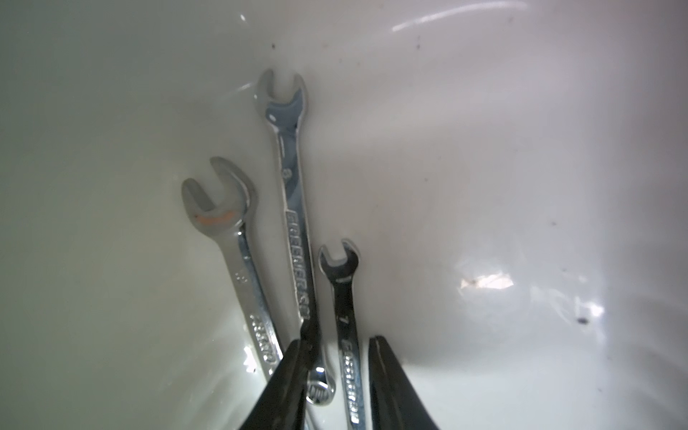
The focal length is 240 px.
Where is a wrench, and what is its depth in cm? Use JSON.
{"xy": [283, 115], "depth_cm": 7.2}
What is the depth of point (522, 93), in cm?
6.1
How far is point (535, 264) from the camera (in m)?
0.070
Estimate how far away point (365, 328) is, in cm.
8.7
